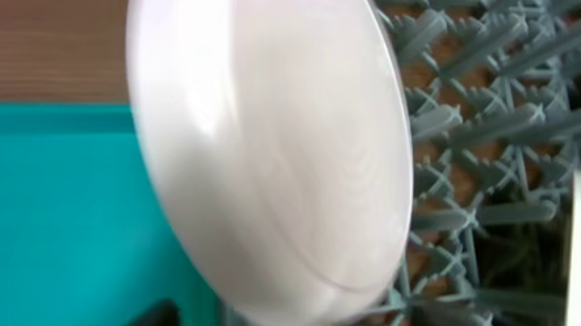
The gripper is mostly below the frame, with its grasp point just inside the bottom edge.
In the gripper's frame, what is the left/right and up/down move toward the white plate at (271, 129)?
0.006 m left; 0.030 m up

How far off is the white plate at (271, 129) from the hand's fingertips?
Approx. 0.052 m

